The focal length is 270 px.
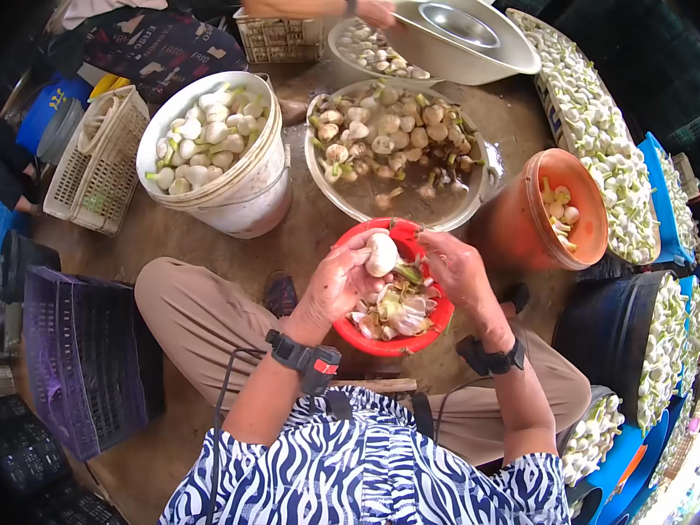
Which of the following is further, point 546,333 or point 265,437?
point 546,333

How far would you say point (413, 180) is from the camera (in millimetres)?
700

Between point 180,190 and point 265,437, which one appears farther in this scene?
point 180,190

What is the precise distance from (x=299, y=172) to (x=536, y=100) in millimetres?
1337

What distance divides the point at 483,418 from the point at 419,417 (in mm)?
125

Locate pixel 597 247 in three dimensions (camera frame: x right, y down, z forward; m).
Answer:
(0.667, -0.048, 0.492)

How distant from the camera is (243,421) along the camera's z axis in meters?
0.30

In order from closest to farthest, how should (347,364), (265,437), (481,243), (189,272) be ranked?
(265,437) < (189,272) < (347,364) < (481,243)

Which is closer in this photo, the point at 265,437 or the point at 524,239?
the point at 265,437

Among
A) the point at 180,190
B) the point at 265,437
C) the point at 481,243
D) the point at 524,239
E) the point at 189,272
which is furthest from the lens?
the point at 481,243

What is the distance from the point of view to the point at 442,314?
0.55 m

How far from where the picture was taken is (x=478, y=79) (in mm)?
515

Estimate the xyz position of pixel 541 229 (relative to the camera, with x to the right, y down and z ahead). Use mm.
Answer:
(414, -76, 471)

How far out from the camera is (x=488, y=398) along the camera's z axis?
422 mm

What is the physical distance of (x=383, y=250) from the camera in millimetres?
339

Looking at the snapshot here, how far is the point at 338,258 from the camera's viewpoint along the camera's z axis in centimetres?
33.9

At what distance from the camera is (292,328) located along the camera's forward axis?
341 millimetres

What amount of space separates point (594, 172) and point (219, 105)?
1117mm

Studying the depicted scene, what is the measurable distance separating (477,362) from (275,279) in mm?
544

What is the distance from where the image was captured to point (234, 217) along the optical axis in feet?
1.80

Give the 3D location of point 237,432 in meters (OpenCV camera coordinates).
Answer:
(-0.160, 0.233, 0.293)

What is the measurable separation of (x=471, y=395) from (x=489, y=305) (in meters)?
0.25

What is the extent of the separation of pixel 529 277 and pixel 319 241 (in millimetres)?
757
